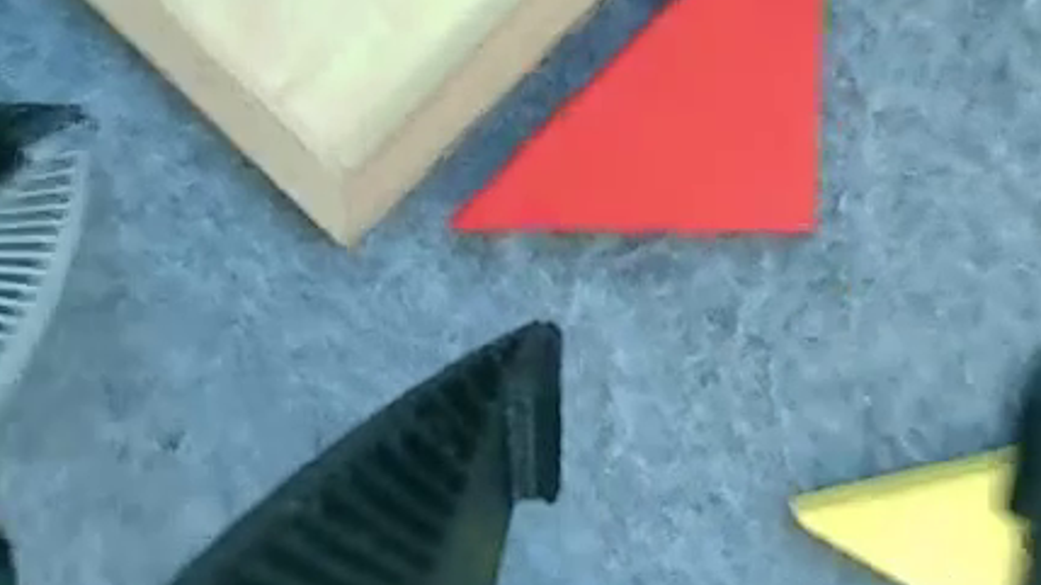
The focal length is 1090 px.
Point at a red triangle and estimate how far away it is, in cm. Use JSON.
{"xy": [707, 100], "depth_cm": 20.3}
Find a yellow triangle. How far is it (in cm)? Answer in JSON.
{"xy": [925, 527], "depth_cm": 20.7}
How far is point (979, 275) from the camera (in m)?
0.209
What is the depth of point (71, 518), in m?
0.223
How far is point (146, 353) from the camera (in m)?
0.218
